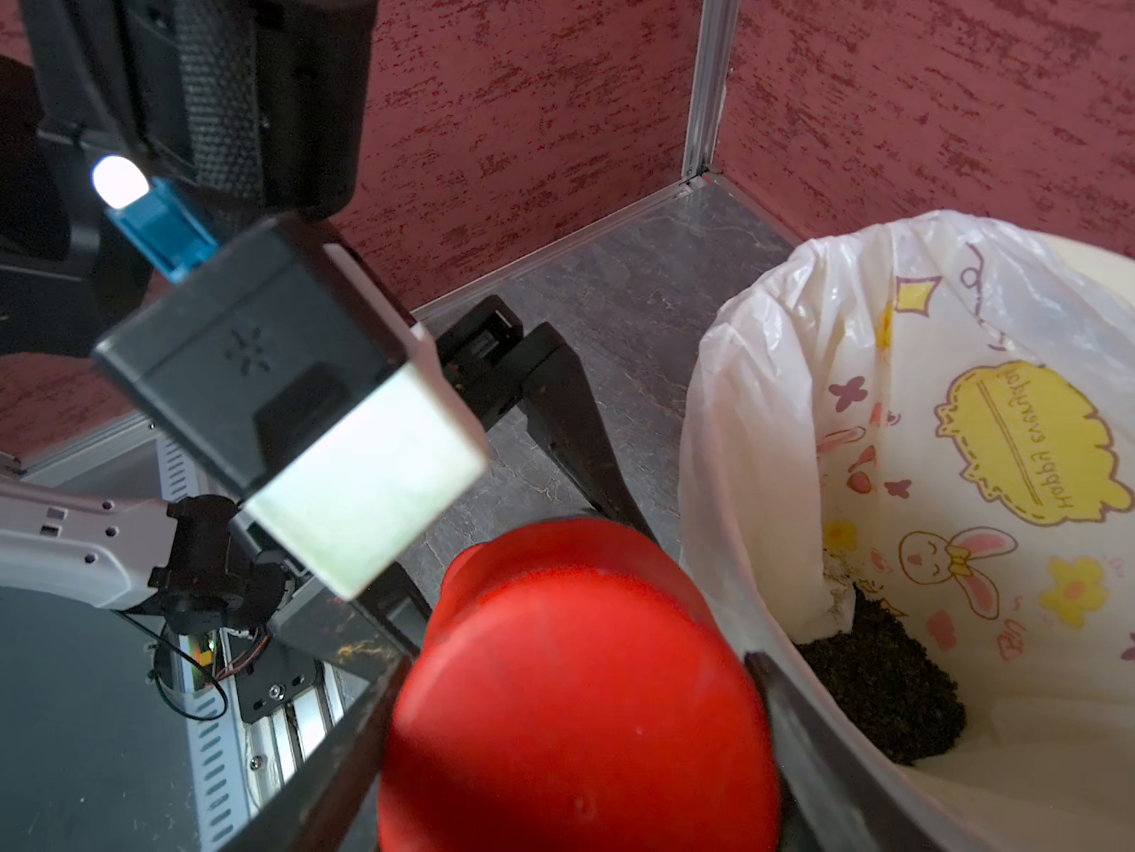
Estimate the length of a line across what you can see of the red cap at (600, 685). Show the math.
Real size ≈ 5.2 cm
Edge pixels: (404, 685), (753, 685)
Apparent size = 753 − 404 = 349 px
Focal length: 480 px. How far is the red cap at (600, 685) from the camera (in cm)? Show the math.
Distance = focal length × real size ÷ apparent size = 480 × 5.2 ÷ 349 = 7.2 cm
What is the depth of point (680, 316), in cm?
61.8
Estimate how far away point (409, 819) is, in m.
0.069
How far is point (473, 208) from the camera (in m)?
0.651
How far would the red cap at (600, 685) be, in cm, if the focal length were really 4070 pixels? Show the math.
Distance = focal length × real size ÷ apparent size = 4070 × 5.2 ÷ 349 = 60.6 cm
